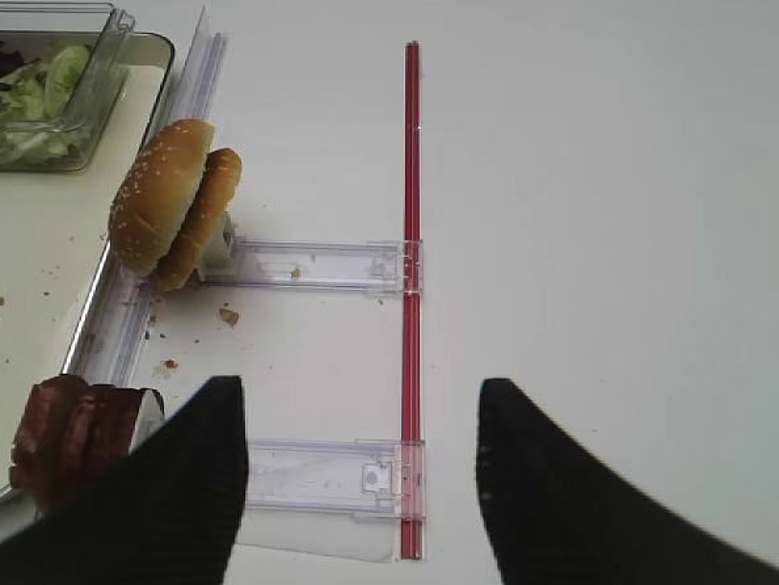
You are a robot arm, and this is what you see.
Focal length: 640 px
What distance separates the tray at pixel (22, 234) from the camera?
around 16 in
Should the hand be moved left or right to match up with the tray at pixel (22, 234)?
left
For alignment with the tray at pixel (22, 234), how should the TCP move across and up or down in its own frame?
left 9 in and down 3 in
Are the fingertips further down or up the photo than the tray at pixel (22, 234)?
down
